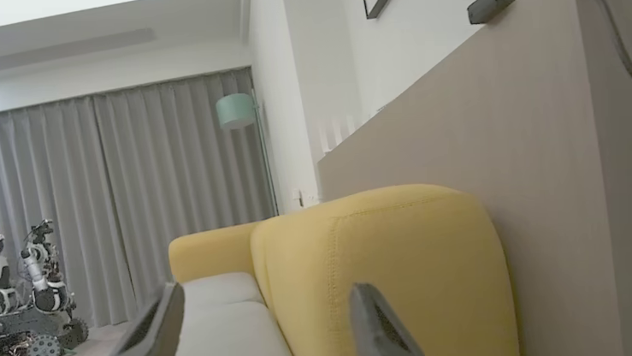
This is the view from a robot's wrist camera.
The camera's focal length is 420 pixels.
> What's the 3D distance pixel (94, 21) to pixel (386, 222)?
3.38 m
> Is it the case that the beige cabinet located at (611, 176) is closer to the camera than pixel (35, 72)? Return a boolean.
true
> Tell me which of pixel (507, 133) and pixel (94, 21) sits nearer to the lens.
pixel (507, 133)
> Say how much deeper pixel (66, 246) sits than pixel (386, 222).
2.81 m
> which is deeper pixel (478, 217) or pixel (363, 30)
pixel (363, 30)
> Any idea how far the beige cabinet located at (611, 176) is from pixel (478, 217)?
0.18 m
